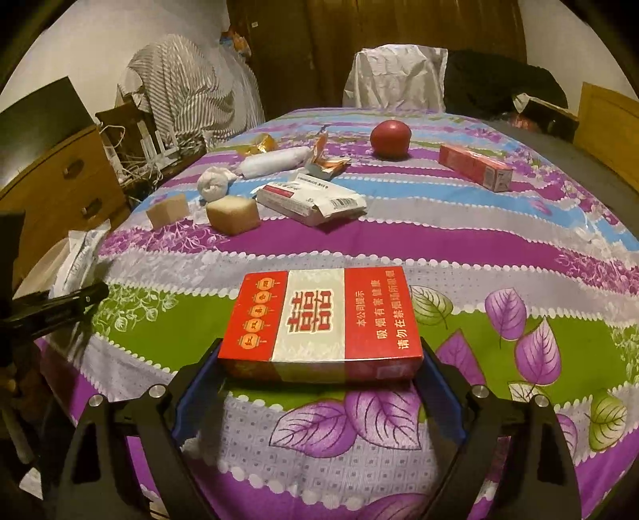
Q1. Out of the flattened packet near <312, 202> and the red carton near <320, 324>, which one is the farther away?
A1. the flattened packet

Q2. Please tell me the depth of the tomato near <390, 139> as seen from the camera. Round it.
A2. 36 centimeters

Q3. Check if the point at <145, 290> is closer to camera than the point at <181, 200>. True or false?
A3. true

